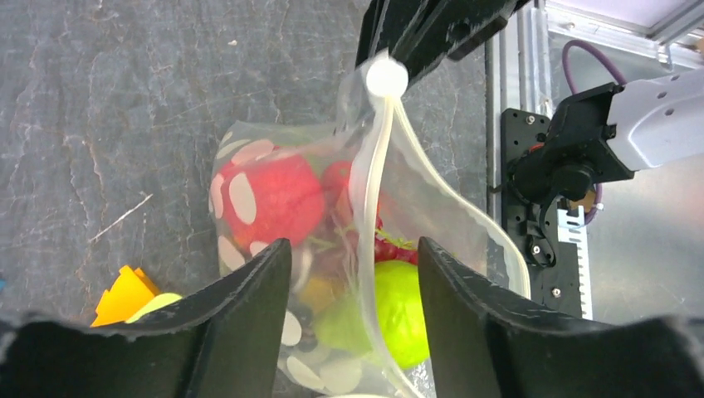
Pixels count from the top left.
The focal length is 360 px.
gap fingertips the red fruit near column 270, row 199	7.2 cm
